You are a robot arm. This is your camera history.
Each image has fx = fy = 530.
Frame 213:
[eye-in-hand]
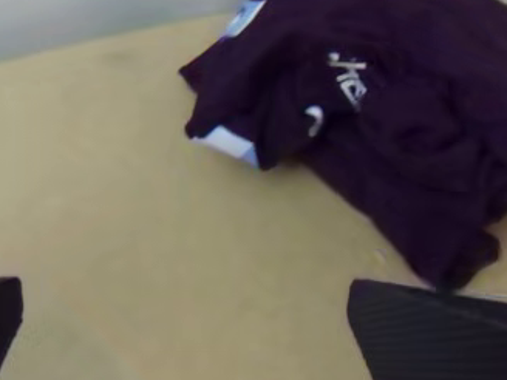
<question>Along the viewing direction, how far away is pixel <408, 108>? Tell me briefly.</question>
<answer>31.0 cm or so.</answer>
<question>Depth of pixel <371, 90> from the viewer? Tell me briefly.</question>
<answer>Approximately 32.4 cm.</answer>
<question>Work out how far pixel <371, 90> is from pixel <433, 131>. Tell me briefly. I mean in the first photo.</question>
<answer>approx 4.7 cm</answer>
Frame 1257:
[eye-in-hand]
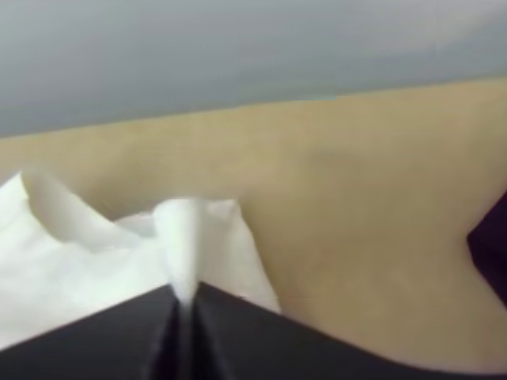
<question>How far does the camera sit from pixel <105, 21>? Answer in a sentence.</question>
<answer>I'd say 27.5 cm.</answer>
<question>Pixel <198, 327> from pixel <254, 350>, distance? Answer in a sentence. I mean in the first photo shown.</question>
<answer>I'd say 3.8 cm.</answer>
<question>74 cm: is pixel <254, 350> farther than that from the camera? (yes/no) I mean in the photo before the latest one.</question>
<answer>no</answer>
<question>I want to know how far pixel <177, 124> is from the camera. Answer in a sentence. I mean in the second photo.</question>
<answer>It's 27.4 cm away.</answer>
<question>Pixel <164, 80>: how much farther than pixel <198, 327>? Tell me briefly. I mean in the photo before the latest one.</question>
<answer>Roughly 14.7 cm.</answer>
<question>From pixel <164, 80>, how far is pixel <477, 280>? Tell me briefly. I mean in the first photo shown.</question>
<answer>roughly 31.3 cm</answer>
